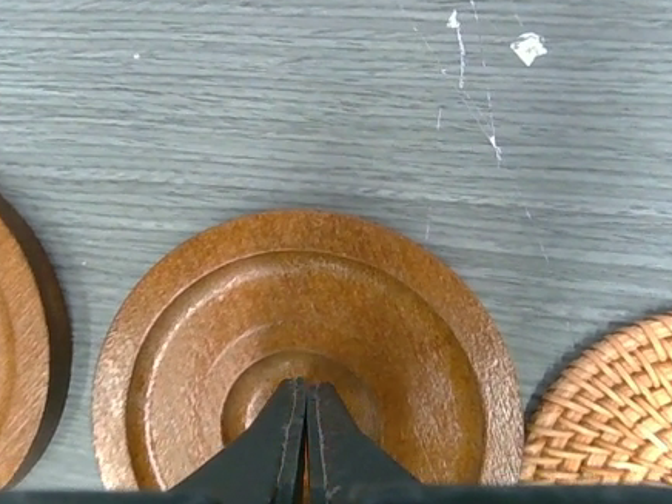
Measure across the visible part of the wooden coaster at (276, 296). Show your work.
True size ≈ 10.0 cm
Opposite edges: (103, 351), (503, 346)
Apparent size = sqrt((503 - 103)^2 + (351 - 346)^2) = 400 px
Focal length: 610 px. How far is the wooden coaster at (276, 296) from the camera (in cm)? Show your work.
Depth = focal length * true size / apparent size = 610 * 10.0 / 400 = 15.2 cm
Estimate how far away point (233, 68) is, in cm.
15.7
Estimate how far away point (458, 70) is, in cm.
14.9
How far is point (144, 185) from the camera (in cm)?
16.3
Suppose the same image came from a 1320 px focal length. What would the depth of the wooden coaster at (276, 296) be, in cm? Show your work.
Depth = focal length * true size / apparent size = 1320 * 10.0 / 400 = 33.0 cm
